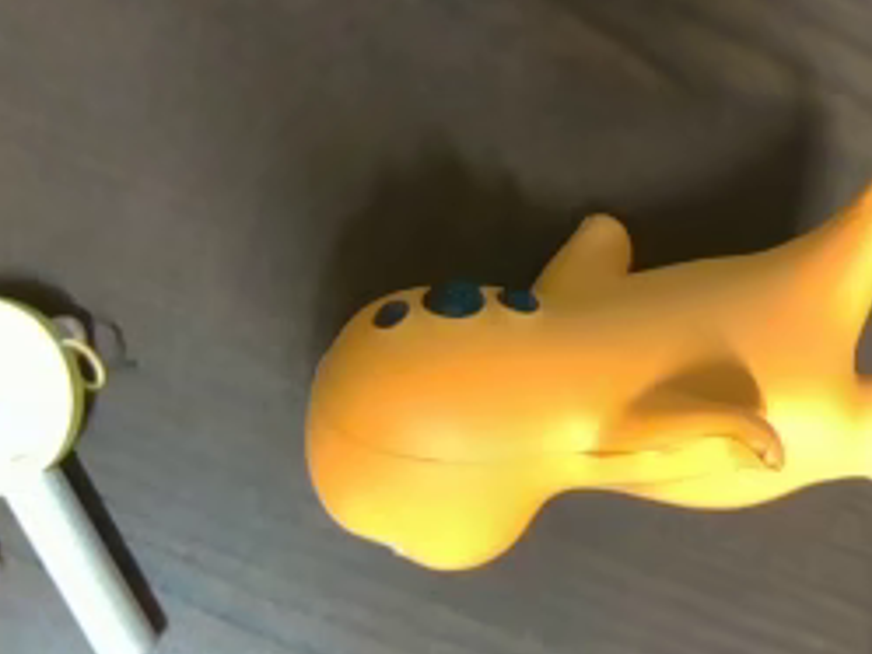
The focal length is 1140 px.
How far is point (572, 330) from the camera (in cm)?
25.1
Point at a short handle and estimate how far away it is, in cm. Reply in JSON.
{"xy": [47, 505], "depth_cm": 28.5}
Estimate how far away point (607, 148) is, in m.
0.317
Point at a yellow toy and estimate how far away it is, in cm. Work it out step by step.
Location: (660, 386)
Endpoints: (310, 438), (864, 319)
Size in pixels = sqrt((864 - 310)^2 + (438 - 319)^2) = 567 px
True size ≈ 13.0 cm
Distance from the camera = focal length * true size / size in pixels = 1140 * 13.0 / 567 = 26.1 cm
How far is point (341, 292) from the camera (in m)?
0.307
